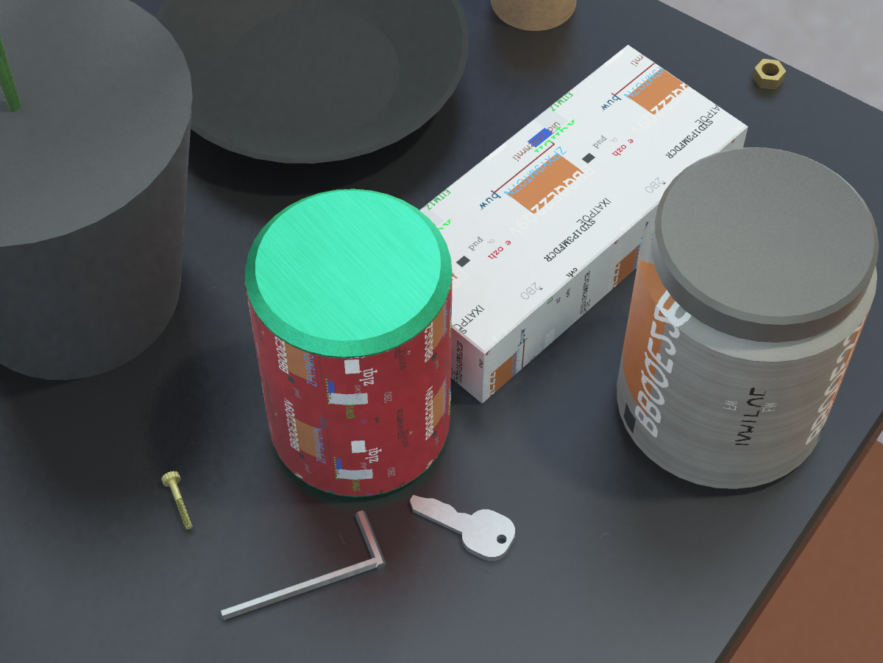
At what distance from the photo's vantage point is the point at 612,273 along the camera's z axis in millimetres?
695

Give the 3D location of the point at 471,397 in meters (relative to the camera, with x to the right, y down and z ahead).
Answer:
(0.012, 0.027, 0.677)

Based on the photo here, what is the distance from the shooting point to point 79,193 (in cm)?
58.5

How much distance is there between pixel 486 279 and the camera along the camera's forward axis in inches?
26.07

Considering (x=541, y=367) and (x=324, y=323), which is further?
(x=541, y=367)

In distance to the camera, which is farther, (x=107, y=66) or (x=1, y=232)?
(x=107, y=66)

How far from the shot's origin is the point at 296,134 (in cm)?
75.1

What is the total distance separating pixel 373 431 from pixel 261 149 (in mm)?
178

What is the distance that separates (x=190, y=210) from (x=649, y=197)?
8.09 inches

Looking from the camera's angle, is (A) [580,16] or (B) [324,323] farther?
(A) [580,16]

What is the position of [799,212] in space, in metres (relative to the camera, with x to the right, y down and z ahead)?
(0.128, -0.042, 0.581)

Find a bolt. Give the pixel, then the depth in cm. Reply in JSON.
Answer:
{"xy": [172, 483], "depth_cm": 64.8}

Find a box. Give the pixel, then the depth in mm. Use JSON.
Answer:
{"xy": [565, 211], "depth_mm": 682}

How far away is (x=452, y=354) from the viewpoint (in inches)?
26.20

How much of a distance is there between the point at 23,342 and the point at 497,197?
20.3 centimetres

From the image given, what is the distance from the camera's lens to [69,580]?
2.067ft

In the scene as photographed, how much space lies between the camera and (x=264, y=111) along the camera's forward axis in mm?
759

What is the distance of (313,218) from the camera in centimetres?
59.0

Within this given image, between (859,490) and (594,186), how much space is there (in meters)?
0.878
